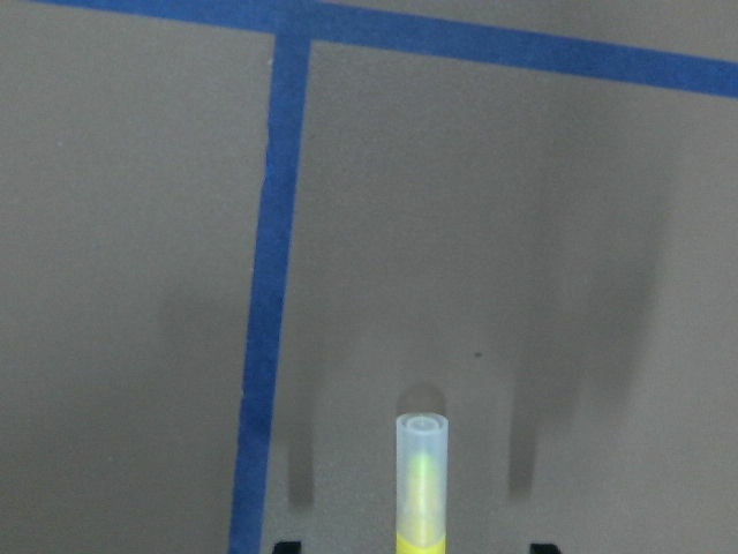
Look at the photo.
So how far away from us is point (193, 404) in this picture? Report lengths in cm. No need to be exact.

16

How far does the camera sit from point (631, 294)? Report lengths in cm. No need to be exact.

17

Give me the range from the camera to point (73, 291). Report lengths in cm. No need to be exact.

16

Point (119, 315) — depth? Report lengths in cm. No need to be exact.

16

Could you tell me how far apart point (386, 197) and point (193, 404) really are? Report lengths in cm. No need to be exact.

9

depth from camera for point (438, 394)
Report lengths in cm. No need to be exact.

17

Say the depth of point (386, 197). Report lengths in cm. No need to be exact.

16

